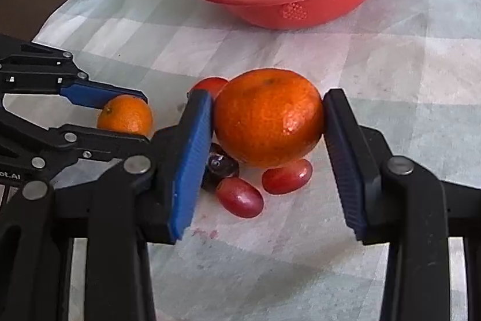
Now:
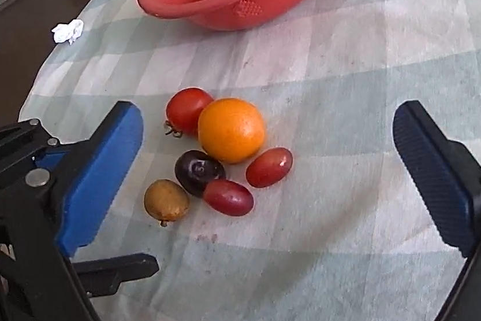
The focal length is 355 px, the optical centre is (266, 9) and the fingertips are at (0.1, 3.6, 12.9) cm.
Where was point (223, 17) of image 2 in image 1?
[265, 14]
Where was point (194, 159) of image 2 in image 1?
[212, 152]
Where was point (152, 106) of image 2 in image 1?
[169, 85]
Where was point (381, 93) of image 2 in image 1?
[409, 126]
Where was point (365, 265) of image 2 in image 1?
[364, 289]
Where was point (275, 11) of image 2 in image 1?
[316, 21]
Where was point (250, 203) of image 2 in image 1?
[259, 207]
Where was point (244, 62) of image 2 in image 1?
[274, 63]
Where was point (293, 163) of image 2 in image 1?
[311, 176]
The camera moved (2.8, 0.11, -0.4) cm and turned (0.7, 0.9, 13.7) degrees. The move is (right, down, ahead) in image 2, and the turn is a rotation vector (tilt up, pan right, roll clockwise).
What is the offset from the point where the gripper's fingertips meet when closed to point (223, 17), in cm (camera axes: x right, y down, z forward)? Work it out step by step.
Match in image 1: (265, 14)
Lens distortion: small
Corrected for the turn = (265, 14) rotated by (-0.7, -0.9, -13.7) degrees = (261, 19)
Parallax in x = 261 - 223 = 38 px
Pixels from centre = 261 - 266 = -5 px
Depth = (focal length · move right - pixels from centre · move ahead) / parallax = (355 · 2.8 - (-5) · (-0.4)) / 38 = (994 - 2) / 38 = 992 / 38 = 26.1 cm
Right of the camera = (x - centre x) · depth / focal length = (223 - 266) · 26.1 / 355 = -3.2 cm
Down from the camera = (y - centre y) · depth / focal length = (17 - 9) · 26.1 / 355 = 0.6 cm
Offset = (right, down, depth) - fingertips = (-3.2, 0.6, 26.1) - (0.1, 3.6, 12.9) = (-3.3, -3.0, 13.2) cm
Is that point where the fingertips would close? no
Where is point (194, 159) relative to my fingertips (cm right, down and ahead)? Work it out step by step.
Match in image 1: (212, 152)
Lens distortion: too large to triangulate
Depth ≈ 18.5 cm
Right of the camera ≈ -4.0 cm
Down from the camera ≈ 8.5 cm
Offset = (right, down, depth) - fingertips = (-4.0, 8.5, 18.5) - (0.1, 3.6, 12.9) = (-4.1, 4.9, 5.6) cm
Is that point where the fingertips would close? no
